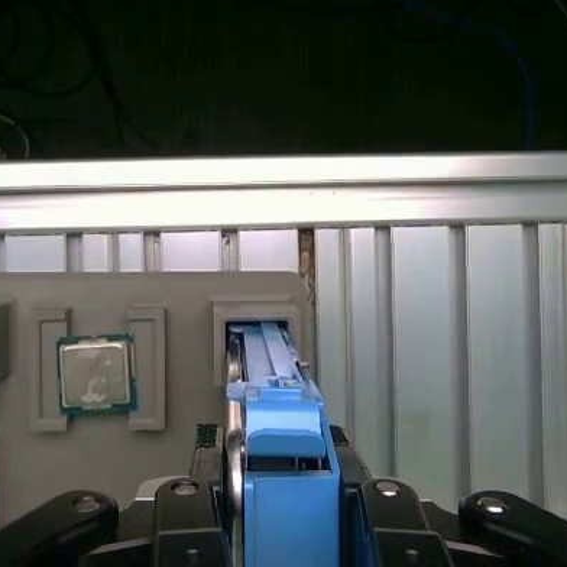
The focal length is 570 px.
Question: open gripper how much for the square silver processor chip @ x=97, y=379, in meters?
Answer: 0.034 m

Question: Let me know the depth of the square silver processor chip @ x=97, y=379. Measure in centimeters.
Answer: 27.3 cm

